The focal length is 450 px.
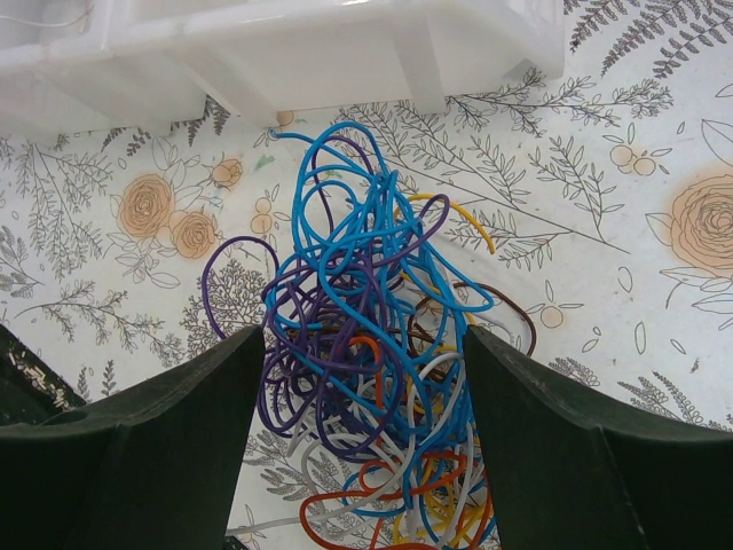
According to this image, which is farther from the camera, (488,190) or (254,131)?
(254,131)

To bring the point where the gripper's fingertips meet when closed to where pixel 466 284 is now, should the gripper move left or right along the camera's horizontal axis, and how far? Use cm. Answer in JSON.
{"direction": "right", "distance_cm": 4.6}

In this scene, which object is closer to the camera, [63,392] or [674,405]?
[674,405]

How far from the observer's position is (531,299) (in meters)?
0.196

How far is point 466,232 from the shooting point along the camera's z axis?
209 millimetres

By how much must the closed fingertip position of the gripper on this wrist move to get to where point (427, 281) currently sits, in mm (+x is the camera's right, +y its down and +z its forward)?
(29, -19, 53)

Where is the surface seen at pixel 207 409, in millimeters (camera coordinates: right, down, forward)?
(-35, 29, 99)

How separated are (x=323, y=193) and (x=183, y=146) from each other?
9.7 centimetres

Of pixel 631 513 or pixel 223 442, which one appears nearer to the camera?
pixel 631 513

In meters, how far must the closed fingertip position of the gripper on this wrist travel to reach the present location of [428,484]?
0.057

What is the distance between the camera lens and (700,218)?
7.17 inches

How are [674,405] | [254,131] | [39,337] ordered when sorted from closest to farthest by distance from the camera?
[674,405]
[254,131]
[39,337]

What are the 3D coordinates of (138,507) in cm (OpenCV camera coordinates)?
(-3.6, 3.6, 7.0)

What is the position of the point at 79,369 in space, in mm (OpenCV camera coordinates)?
(-168, 52, 261)

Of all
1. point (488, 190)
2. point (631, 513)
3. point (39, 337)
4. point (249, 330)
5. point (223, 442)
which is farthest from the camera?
point (39, 337)

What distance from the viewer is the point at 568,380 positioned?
0.097 metres

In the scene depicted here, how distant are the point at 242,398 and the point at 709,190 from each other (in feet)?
0.648

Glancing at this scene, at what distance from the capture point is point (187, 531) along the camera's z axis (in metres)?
0.088

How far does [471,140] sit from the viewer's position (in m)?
0.215

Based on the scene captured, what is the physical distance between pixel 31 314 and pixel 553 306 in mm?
303

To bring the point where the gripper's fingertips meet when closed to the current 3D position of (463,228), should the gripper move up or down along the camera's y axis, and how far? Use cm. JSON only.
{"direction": "up", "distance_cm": 4.3}

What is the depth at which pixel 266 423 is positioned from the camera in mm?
170

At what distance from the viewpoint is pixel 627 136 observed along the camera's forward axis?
195 millimetres

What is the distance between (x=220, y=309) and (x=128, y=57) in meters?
0.123

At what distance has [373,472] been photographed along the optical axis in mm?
202

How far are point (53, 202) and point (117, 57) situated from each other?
0.496ft

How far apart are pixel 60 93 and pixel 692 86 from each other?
0.286 meters
